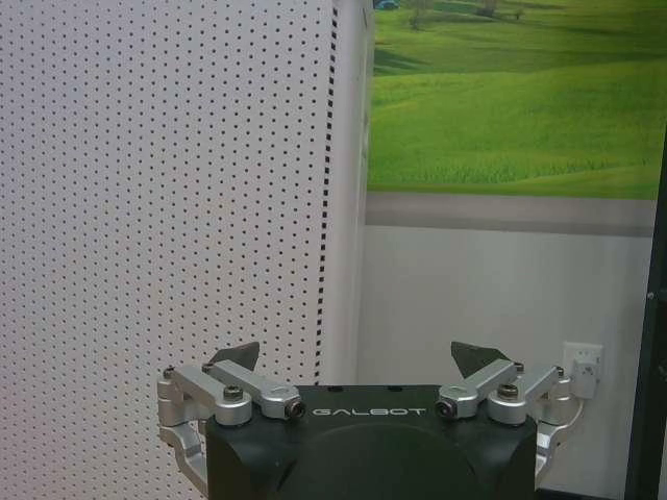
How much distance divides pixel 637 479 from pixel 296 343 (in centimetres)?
80.7

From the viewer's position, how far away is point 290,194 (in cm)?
51.8

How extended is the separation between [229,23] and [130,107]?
0.173m

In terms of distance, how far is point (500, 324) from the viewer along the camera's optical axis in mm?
988

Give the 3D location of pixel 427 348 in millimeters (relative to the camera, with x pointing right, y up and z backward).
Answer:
(233, -230, -1026)

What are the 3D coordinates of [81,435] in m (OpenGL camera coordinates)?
(-0.371, -0.263, -0.597)

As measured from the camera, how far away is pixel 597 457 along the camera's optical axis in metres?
0.968

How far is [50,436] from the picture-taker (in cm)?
60.6

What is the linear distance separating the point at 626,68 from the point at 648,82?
56 millimetres

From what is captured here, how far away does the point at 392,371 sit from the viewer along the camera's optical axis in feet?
3.438

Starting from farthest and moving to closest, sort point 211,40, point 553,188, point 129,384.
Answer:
point 553,188, point 129,384, point 211,40

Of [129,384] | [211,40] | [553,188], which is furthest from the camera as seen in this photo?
[553,188]

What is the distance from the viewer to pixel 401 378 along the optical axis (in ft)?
3.379

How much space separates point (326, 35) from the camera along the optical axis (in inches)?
19.66

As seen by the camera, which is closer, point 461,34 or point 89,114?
point 89,114

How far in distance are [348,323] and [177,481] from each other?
327mm

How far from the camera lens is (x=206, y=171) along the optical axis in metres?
0.535

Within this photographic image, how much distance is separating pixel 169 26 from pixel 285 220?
29.6cm

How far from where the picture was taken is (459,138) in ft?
3.187

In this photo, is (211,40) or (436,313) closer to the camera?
(211,40)

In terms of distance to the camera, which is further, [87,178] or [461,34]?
[461,34]

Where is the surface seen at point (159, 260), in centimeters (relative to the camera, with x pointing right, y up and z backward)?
(-23.7, -0.6, -55.6)

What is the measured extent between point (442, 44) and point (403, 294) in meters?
0.605
